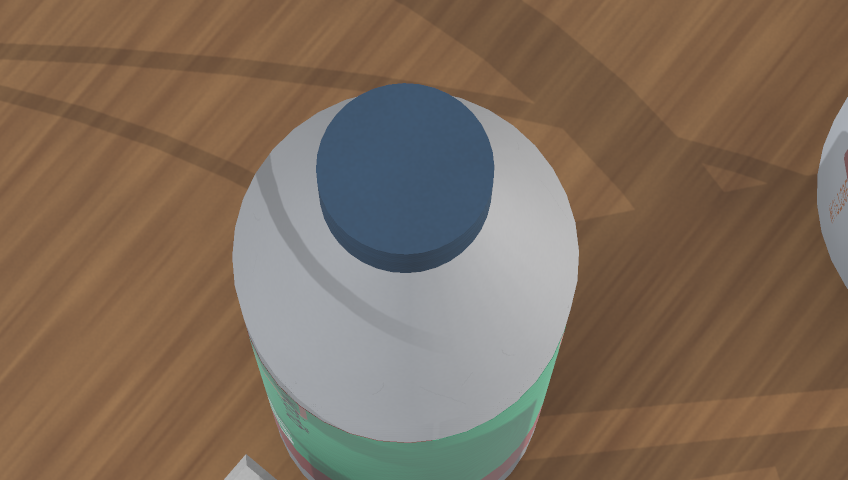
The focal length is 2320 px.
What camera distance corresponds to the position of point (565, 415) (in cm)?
57.4

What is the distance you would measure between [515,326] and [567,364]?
0.150 metres

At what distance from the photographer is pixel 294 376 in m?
0.438

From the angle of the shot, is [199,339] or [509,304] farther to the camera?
[199,339]

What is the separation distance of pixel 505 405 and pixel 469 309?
0.041 m

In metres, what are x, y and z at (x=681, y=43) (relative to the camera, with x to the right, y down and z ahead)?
(0.066, -0.051, 0.599)

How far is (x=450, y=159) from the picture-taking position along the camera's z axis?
390 mm

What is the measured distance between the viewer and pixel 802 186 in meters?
0.589

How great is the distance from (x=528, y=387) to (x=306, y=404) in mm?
44

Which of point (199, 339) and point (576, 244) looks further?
point (199, 339)

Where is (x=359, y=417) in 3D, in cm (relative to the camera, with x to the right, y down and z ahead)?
(-1.2, 3.3, 43.7)

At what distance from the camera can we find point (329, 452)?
492 millimetres

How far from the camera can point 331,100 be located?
594 mm

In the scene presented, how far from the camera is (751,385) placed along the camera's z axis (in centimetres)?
57.6

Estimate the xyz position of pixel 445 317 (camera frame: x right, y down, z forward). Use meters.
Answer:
(0.004, 0.014, 0.417)

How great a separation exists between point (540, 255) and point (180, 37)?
7.71 inches

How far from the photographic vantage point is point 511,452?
529 mm

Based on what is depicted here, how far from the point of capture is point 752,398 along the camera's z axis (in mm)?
575

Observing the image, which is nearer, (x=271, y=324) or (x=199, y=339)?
(x=271, y=324)

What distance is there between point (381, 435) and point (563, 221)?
0.055m

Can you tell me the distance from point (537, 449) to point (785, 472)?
0.061 m
